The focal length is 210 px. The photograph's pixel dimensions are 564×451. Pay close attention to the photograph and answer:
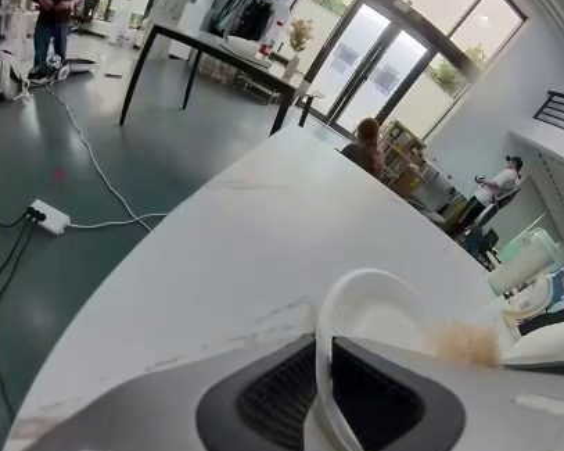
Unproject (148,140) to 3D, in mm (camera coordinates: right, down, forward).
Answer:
(-990, -616, 1405)

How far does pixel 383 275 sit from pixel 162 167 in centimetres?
149.8

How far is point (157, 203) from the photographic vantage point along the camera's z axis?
3.620ft

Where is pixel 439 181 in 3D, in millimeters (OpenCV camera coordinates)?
(3062, -921, 3359)

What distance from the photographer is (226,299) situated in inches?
4.43

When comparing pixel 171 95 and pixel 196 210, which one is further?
pixel 171 95

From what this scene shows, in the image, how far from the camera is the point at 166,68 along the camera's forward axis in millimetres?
2526

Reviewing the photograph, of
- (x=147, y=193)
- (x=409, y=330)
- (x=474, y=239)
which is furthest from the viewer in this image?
(x=474, y=239)

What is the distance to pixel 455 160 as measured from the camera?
324.2cm

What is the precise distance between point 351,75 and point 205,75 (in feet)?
8.52

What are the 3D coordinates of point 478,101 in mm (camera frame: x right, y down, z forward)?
(3534, -2410, 2539)

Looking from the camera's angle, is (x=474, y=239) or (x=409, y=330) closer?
(x=409, y=330)

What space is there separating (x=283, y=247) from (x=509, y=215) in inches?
245.29

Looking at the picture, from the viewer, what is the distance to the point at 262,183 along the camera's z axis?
0.645ft

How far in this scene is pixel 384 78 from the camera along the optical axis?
10.635ft

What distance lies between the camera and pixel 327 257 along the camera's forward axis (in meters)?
0.17

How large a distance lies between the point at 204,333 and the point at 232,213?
87mm

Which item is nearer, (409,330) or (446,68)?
(409,330)

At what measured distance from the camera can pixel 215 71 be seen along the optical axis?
2.82 m

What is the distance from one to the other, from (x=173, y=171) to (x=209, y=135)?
660 millimetres

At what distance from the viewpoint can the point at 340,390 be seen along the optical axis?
0.08 m

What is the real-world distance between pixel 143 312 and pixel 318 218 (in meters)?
0.16

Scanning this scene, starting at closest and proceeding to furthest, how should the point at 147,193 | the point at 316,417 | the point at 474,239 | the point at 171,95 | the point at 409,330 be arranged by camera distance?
1. the point at 316,417
2. the point at 409,330
3. the point at 147,193
4. the point at 171,95
5. the point at 474,239
